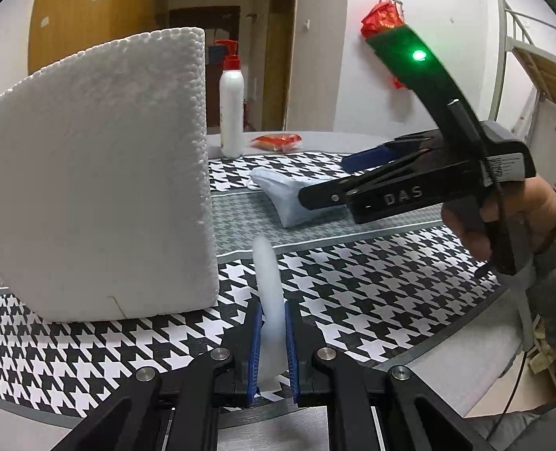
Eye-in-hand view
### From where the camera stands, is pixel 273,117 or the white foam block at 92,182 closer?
The white foam block at 92,182 is closer to the camera.

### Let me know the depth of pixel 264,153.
Roughly 16.7 inches.

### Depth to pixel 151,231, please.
Looks like 4.5 inches.

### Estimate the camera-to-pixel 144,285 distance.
Somewhere near 5.3 inches.

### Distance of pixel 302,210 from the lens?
I'd say 9.5 inches.

